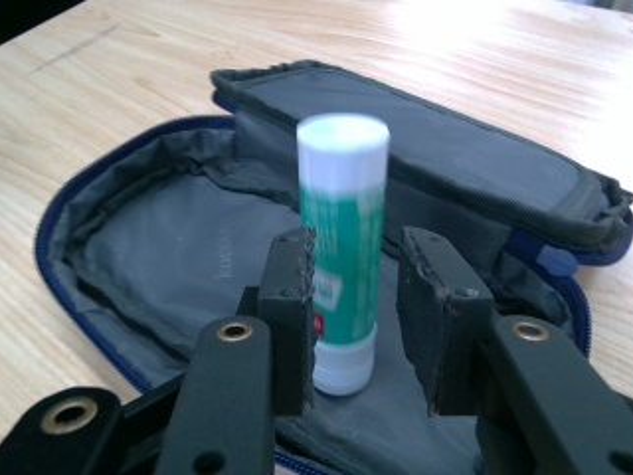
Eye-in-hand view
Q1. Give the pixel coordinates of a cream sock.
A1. I can't answer that: there isn't a cream sock in the photo.

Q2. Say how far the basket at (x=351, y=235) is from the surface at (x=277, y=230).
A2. I can't tell, because I don't see any basket.

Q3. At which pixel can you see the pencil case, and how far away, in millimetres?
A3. (x=151, y=246), 211 mm

